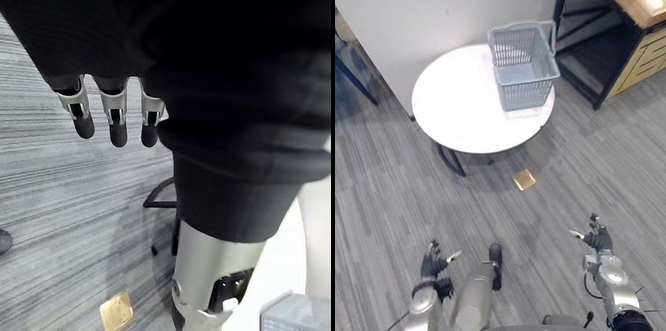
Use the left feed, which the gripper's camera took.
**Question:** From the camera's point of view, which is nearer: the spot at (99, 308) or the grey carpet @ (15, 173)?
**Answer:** the grey carpet @ (15, 173)

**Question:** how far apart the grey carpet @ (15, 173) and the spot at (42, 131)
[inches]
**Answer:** about 5.1 inches

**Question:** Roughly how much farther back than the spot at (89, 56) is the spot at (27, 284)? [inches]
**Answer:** about 17.0 inches

